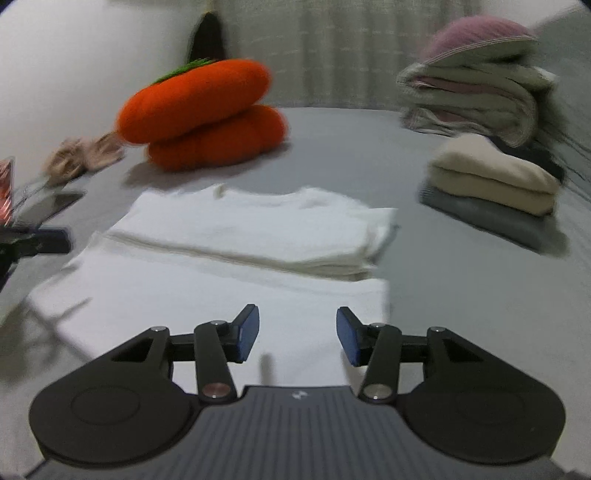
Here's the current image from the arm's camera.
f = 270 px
delta depth pixel [364, 31] vs the bed at [462, 295] in metres?
1.510 m.

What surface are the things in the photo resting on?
They are on a wide surface covered in grey fabric, which looks like a bed.

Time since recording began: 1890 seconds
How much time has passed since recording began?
1890 seconds

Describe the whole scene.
A black two-fingered gripper is in front of a partly folded white cloth or garment on a grey fabric surface. Behind it are two plump orange cushions shaped like carrots, a neat stack of folded fabrics, and a rolled-up blanket with a pinkish-purple cushion on top. A grey curtain hangs at the back.

How far does the camera sit from the spot at [236, 259] in metres?
0.259 m.

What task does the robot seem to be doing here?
Folding white clothing or cloth.

